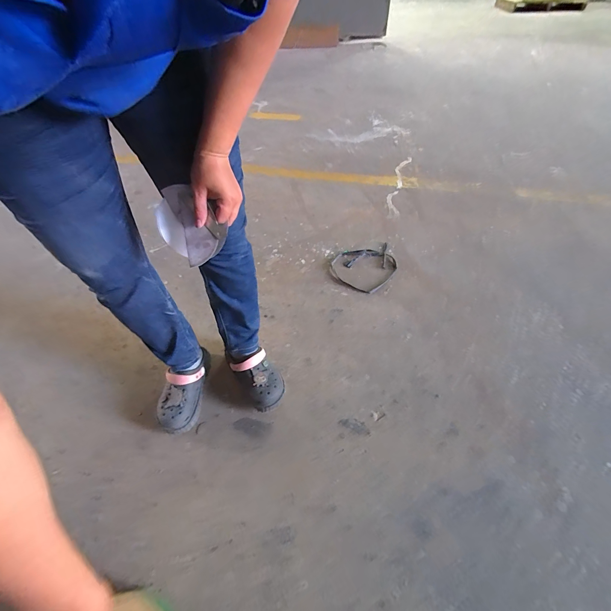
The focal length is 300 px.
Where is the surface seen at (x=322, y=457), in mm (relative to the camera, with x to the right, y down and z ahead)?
(44, 384, 745)

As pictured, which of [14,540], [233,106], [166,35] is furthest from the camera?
[233,106]

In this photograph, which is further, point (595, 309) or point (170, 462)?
point (595, 309)

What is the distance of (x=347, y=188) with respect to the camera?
1569mm

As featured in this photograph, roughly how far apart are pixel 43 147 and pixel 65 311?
79.8 centimetres

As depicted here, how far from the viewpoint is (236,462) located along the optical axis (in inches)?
28.99

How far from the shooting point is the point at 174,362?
766mm

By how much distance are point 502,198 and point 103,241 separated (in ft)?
5.406

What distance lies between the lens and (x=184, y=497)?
2.285ft

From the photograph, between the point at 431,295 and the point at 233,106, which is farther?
the point at 431,295

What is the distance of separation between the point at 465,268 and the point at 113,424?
49.92 inches

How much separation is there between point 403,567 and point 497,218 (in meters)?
1.381

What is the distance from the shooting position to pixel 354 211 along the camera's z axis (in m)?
1.420

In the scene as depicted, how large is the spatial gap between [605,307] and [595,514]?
69.5 centimetres

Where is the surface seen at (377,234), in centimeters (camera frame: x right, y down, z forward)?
(32.0, -31.4, 130.8)

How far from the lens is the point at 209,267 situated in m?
0.629

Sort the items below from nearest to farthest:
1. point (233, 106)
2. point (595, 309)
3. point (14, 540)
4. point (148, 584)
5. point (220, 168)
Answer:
point (14, 540) → point (233, 106) → point (220, 168) → point (148, 584) → point (595, 309)

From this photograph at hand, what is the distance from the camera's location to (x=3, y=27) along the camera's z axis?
0.158 meters

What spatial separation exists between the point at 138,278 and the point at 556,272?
4.820 ft

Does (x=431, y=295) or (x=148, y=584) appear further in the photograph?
(x=431, y=295)

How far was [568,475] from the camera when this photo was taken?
692 mm

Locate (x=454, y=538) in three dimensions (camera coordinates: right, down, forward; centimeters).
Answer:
(31.8, 49.8, 63.2)

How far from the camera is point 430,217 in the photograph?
1369mm
